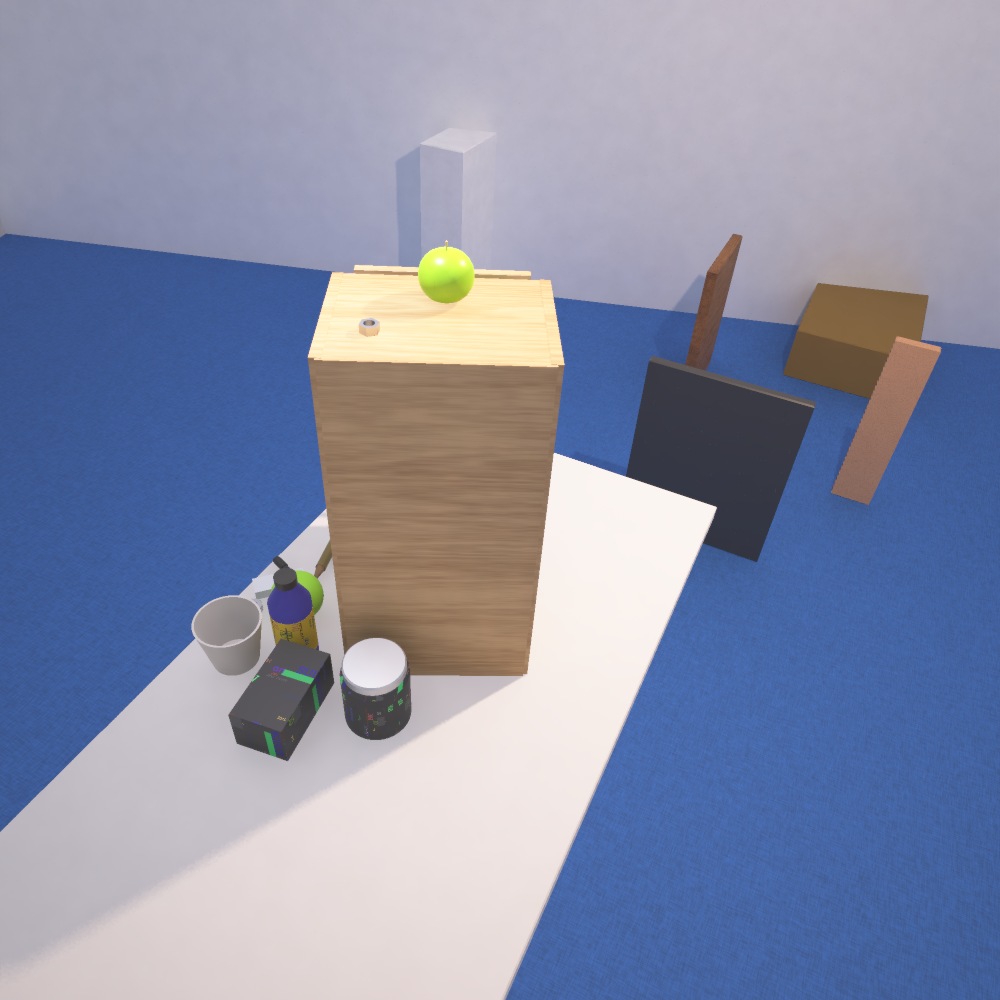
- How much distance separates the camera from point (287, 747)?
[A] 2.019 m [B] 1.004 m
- B
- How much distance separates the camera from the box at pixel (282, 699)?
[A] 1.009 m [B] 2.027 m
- A
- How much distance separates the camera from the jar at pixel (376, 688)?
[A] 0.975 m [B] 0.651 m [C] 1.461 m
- A
